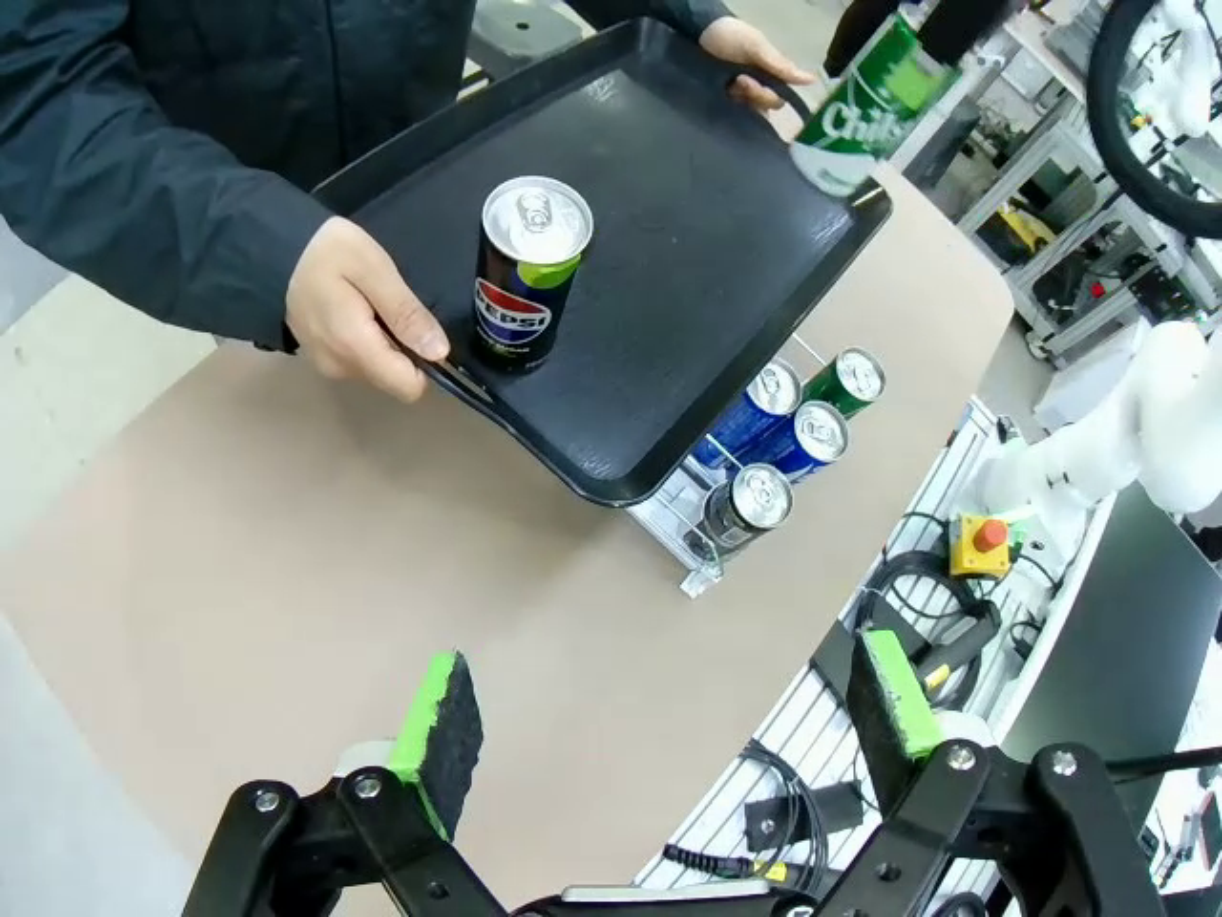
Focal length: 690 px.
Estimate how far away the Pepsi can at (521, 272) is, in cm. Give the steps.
Actual size ≈ 5.0 cm
Endpoints: (478, 268), (573, 278)
Size in pixels = √((573 - 478)² + (278 - 268)²) = 96 px
Depth = focal length · actual size / size in pixels = 690 · 5.0 / 96 = 35.9 cm
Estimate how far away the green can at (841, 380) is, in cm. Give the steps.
Actual size ≈ 4.7 cm
Endpoints: (827, 366), (866, 405)
Size in pixels = √((866 - 827)² + (405 - 366)²) = 55 px
Depth = focal length · actual size / size in pixels = 690 · 4.7 / 55 = 59.0 cm
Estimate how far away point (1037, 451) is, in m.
0.829
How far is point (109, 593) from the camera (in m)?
0.475
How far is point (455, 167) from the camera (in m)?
0.466
